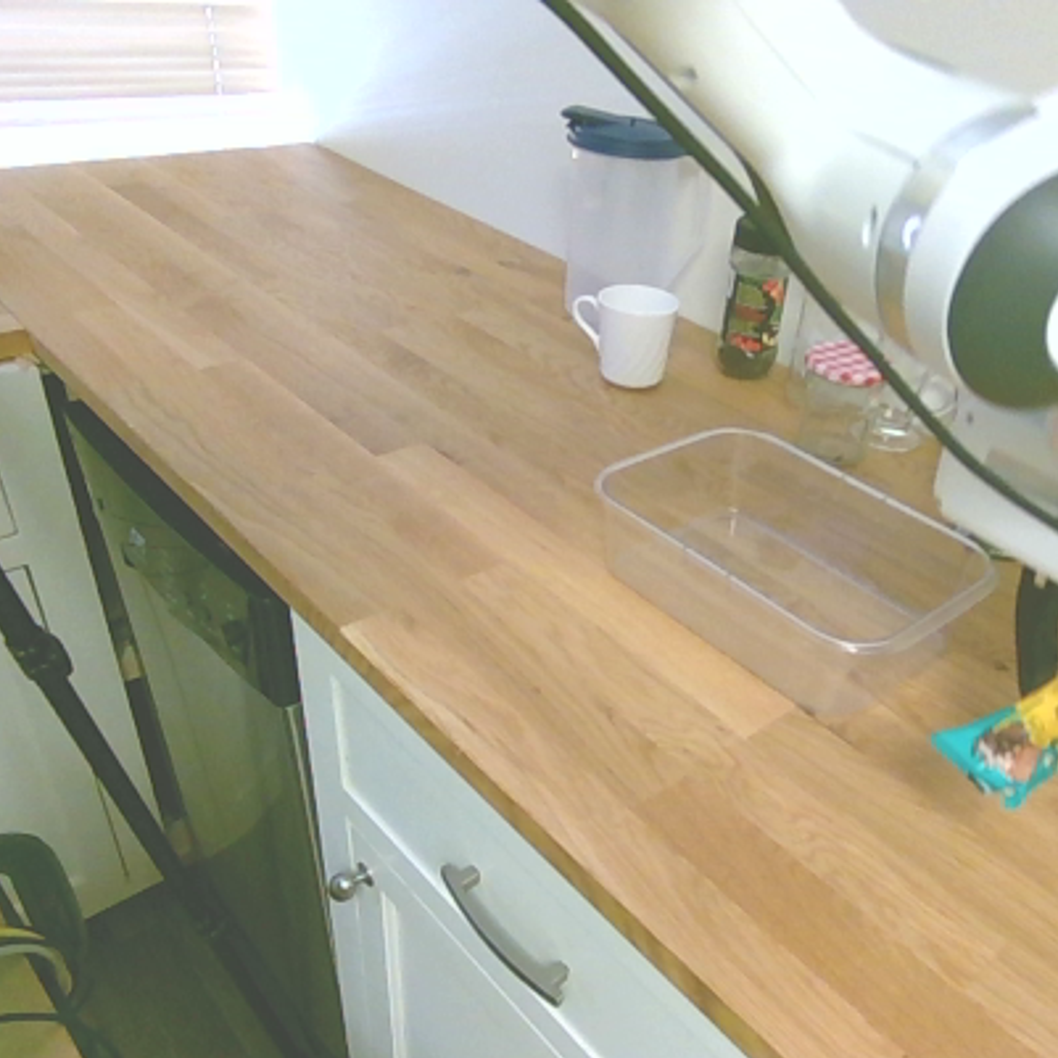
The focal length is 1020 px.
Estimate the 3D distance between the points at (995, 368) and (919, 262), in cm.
4.4
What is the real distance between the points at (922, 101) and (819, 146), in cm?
4.2
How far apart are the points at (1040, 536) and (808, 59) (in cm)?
24.5
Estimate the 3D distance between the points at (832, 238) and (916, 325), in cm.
5.8
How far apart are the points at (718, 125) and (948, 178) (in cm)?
9.5
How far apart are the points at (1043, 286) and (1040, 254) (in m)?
0.009
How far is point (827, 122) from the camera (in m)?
0.383
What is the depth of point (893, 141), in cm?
35.8
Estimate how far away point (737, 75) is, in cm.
35.9
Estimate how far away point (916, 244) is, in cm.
34.0
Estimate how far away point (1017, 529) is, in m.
0.505
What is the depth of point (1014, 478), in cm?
49.4
